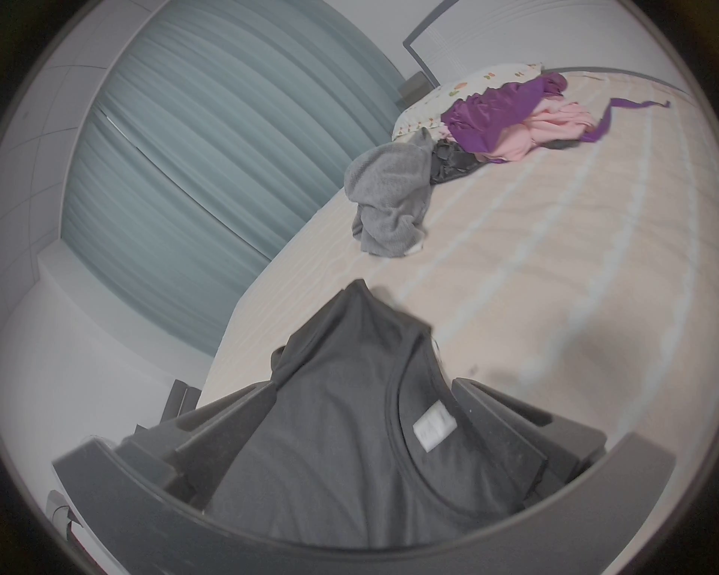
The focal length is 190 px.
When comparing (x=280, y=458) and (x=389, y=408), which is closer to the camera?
(x=389, y=408)

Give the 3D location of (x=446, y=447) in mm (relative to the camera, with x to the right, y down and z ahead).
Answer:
(61, 112, 105)

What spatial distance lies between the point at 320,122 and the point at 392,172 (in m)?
1.215

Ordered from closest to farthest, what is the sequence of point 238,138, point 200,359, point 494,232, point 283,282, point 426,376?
point 426,376, point 494,232, point 283,282, point 238,138, point 200,359

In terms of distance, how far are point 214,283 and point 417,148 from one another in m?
1.873

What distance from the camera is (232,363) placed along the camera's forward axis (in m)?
0.550

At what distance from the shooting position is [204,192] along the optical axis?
109.7 centimetres

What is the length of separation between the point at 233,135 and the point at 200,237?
81.4cm

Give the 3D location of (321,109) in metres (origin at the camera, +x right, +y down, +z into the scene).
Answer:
(-0.244, -1.169, 0.984)

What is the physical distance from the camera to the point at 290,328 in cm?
38.3

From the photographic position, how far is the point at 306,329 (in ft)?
0.852

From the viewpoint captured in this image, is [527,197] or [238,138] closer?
[527,197]

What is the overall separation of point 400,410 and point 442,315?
0.309 feet

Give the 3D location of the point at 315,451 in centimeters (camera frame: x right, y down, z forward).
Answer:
(-4.7, 17.8, 17.0)

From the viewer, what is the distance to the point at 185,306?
156.1 cm

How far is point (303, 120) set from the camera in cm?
100.2

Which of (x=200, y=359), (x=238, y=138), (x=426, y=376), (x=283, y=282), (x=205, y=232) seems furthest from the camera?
(x=200, y=359)

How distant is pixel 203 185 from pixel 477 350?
172.6cm

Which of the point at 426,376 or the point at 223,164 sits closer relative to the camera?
the point at 426,376

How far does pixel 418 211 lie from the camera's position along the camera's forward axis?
0.955ft

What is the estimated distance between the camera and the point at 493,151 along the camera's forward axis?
22.7 cm

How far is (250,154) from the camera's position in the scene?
1.047m

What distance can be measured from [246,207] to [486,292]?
1550mm
